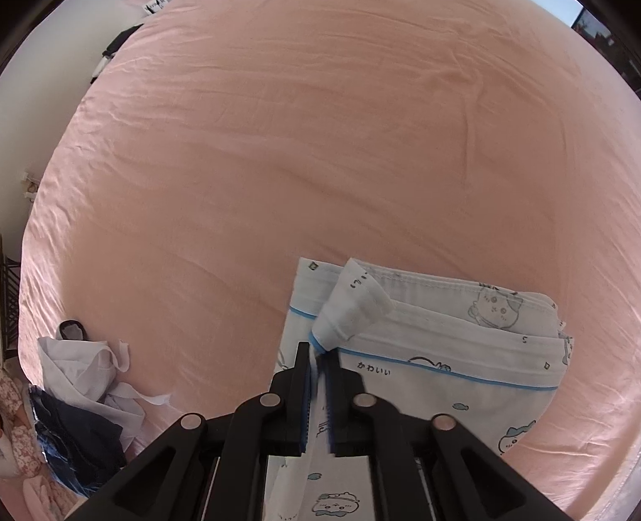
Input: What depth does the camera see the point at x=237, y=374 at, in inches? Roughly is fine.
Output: Approximately 7 inches.
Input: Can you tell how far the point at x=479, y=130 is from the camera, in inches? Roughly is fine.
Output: I'd estimate 7 inches.
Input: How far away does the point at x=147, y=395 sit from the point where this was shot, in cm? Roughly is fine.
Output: That's 19 centimetres.
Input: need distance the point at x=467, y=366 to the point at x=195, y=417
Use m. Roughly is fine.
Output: About 0.16 metres.
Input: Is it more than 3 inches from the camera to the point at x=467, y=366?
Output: Yes.
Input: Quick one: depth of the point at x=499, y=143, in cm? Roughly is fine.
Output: The point at x=499, y=143 sits about 17 centimetres away.
